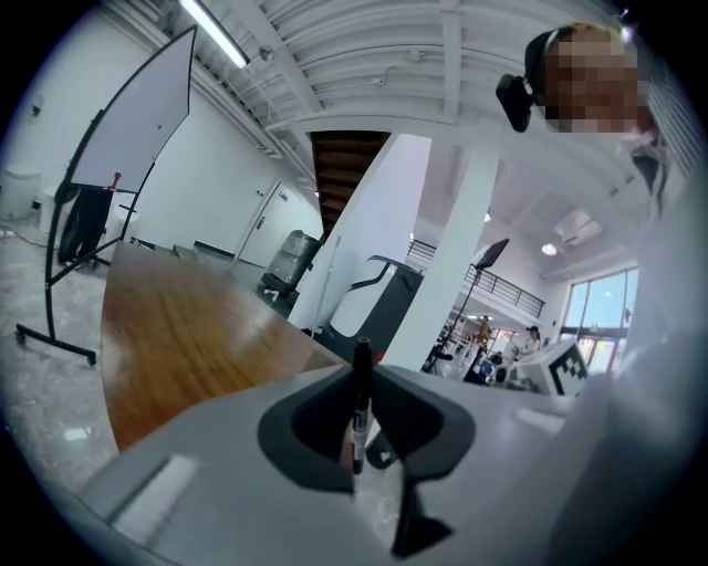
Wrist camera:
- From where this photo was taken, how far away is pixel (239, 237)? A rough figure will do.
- 3.0 m
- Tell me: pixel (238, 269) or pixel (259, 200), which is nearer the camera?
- Pixel (238, 269)
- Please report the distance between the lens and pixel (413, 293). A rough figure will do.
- 1.3 m
